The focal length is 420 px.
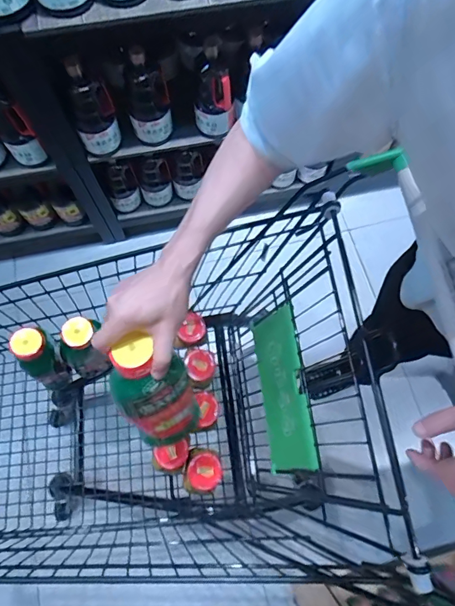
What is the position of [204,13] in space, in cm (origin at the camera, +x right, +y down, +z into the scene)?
(-4.3, -55.4, 76.8)

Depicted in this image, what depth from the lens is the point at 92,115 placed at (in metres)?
0.945

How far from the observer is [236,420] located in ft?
3.134

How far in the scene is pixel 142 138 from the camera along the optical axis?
1040 mm

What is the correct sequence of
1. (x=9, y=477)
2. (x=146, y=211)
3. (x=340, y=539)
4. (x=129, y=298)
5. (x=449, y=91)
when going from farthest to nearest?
(x=146, y=211) → (x=9, y=477) → (x=340, y=539) → (x=129, y=298) → (x=449, y=91)

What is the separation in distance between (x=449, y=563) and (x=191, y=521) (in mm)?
726

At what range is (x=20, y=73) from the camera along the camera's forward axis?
816 millimetres

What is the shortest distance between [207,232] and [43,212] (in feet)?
3.300

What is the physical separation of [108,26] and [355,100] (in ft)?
2.115

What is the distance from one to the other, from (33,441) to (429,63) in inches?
36.75

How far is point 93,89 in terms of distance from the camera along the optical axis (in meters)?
0.902

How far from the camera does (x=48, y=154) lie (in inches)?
40.77

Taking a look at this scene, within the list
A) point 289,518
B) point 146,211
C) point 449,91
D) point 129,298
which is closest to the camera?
point 449,91

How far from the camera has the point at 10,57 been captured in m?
0.765

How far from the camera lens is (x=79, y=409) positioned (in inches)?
36.84

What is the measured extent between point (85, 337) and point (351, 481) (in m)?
0.463

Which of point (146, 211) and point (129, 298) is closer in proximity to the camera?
point (129, 298)

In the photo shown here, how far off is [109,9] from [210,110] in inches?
12.67

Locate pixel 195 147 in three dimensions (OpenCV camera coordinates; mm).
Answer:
(-85, -424, 1112)

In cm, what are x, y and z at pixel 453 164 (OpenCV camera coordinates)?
(15.7, -9.7, 28.4)

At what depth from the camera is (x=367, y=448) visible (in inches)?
20.51

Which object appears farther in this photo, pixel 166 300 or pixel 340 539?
pixel 340 539

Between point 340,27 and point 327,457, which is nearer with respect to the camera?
point 340,27
